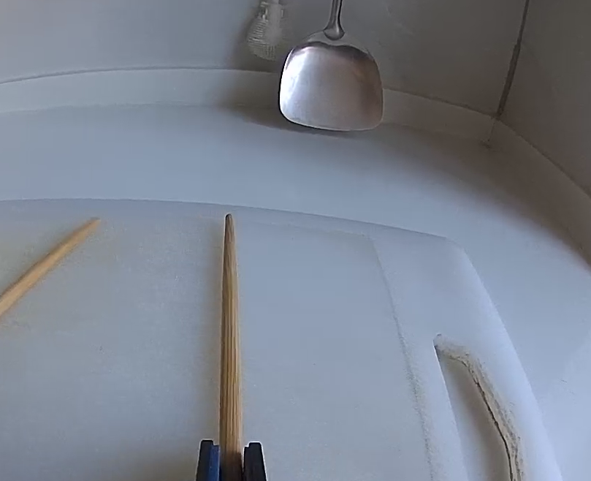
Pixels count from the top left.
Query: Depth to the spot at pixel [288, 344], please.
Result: 16.7 cm
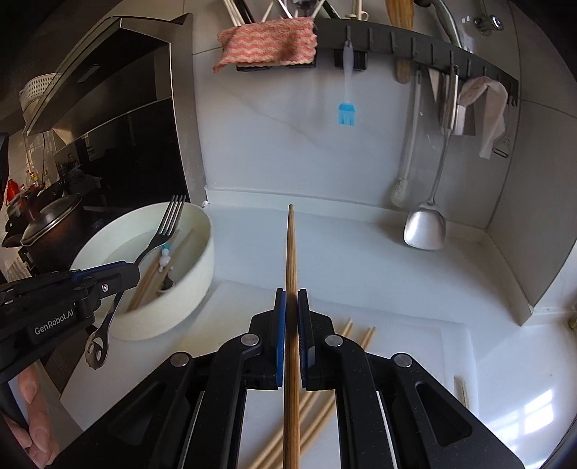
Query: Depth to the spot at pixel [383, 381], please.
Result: 6.2 cm
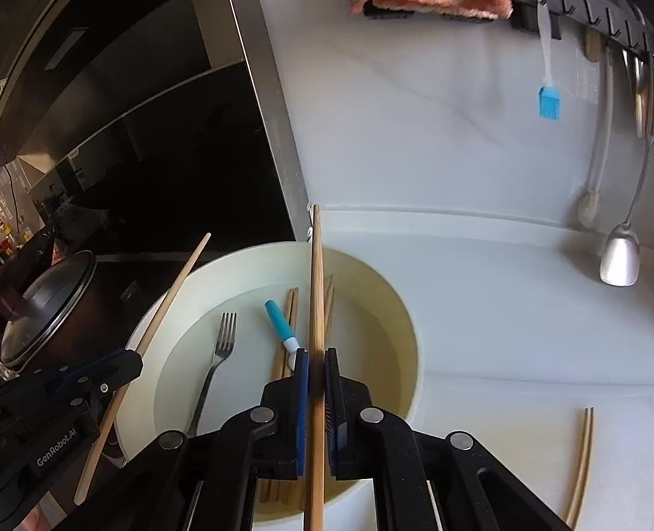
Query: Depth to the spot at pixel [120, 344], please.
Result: 26.1 cm
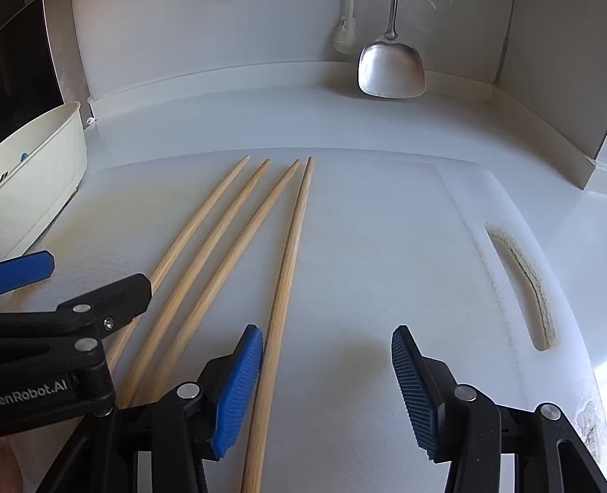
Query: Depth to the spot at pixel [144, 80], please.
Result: 41.7 cm
